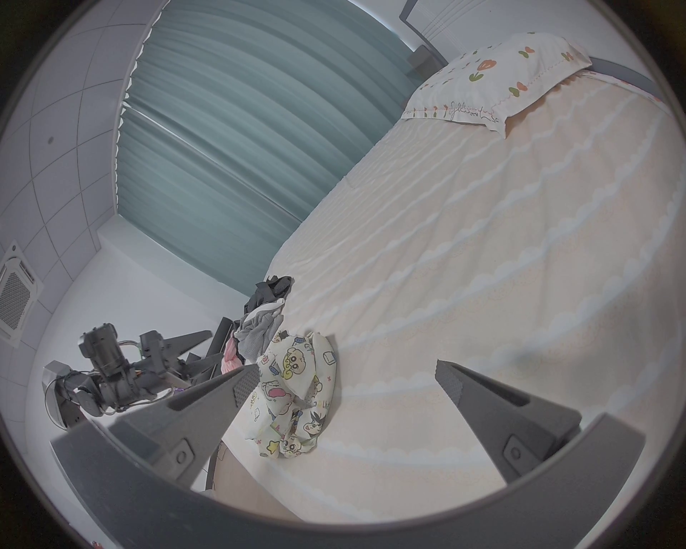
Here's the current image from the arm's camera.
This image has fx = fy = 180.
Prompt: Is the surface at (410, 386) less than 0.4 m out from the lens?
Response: yes

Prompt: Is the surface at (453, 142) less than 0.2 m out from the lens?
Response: no

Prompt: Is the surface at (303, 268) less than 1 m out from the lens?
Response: yes

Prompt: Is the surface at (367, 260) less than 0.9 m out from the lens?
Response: yes

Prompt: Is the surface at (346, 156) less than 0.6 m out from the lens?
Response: no

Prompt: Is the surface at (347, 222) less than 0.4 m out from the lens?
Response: no

